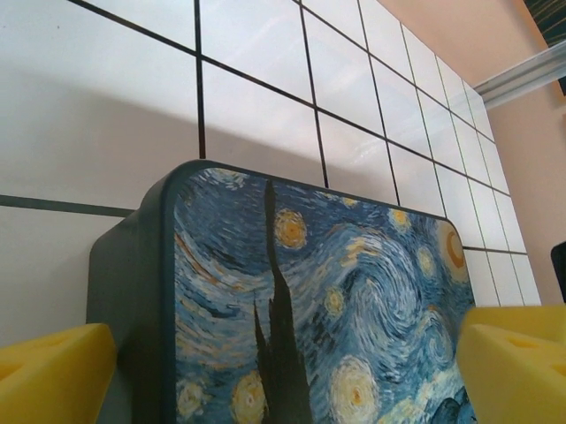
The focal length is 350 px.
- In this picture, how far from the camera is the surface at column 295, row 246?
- From where the picture was taken, the surface at column 295, row 246 is about 10.6 cm away.
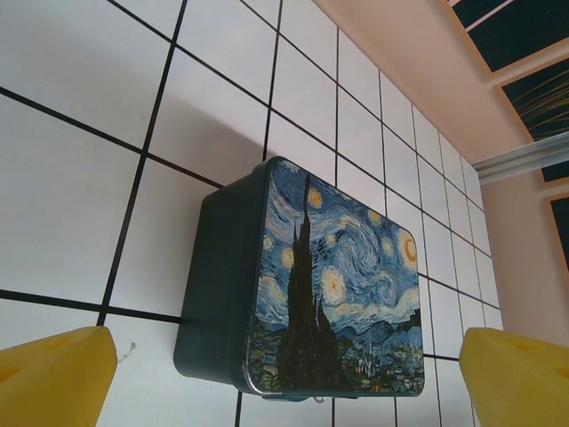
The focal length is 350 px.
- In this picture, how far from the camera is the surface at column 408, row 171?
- From where the picture was taken, the surface at column 408, row 171 is about 51.6 cm away.
